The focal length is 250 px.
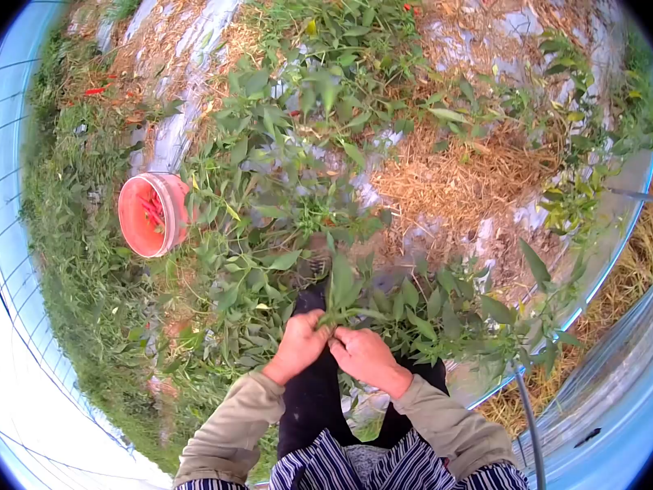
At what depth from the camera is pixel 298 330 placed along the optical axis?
343mm

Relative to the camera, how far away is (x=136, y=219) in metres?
0.771

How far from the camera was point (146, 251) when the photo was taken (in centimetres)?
76.0

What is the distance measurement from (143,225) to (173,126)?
0.438m

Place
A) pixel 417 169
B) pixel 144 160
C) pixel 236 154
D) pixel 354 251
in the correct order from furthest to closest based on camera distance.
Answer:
pixel 144 160 > pixel 354 251 > pixel 417 169 > pixel 236 154

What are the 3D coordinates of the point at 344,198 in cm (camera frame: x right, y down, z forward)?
(5.5, -14.4, 77.0)

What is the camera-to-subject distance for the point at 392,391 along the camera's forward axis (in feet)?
0.931

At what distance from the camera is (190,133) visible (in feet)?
2.875

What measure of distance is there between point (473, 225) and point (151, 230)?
1.225 m

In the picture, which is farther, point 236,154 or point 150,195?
point 150,195

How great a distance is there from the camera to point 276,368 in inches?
12.48

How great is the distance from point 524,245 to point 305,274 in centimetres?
70.5

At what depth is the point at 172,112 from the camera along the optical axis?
2.528 feet

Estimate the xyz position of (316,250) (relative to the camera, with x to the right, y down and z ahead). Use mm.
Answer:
(-32, 18, 836)

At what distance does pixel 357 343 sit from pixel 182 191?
0.758 metres

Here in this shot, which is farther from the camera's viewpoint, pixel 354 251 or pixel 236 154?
pixel 354 251

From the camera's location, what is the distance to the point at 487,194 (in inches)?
26.93

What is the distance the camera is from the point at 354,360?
0.314 meters

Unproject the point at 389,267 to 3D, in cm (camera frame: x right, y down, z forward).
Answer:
(22.9, 8.2, 88.2)

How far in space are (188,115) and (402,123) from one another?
842 mm

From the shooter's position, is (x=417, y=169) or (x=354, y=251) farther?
(x=354, y=251)

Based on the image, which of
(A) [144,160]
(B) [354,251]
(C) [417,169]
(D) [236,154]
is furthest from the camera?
(A) [144,160]

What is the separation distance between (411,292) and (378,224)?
0.319 m
